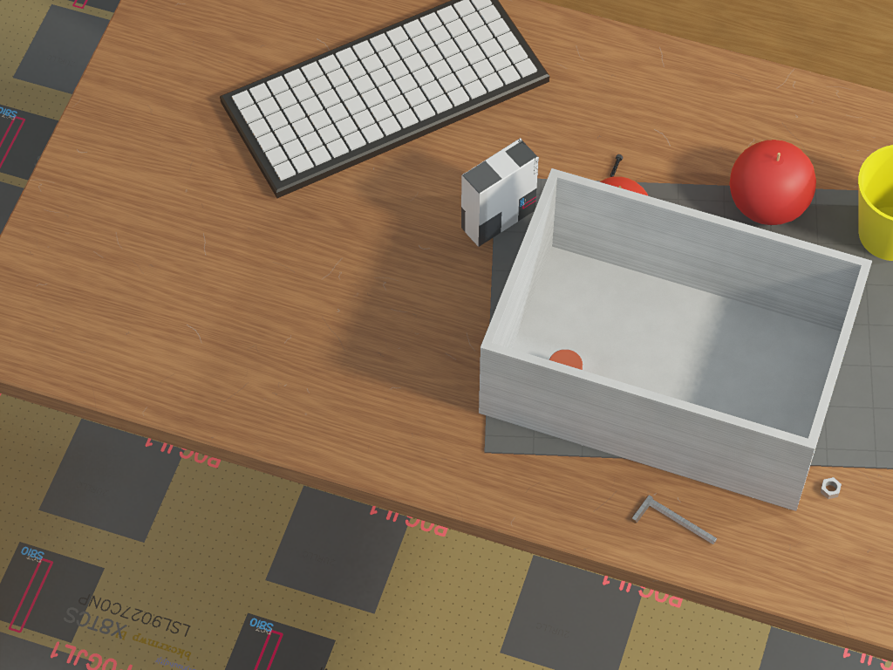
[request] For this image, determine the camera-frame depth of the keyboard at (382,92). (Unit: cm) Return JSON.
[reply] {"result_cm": 228}
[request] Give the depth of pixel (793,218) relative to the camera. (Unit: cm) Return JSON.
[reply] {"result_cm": 219}
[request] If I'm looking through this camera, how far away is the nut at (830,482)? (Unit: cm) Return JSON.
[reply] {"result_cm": 208}
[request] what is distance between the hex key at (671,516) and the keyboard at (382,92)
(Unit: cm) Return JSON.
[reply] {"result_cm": 53}
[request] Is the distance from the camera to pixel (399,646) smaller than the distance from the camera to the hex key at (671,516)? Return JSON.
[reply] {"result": false}
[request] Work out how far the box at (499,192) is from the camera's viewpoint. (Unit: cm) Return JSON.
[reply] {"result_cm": 215}
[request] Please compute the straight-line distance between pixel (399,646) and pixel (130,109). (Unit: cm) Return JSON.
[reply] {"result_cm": 79}
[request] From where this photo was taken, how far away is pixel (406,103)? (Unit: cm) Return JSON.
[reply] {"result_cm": 228}
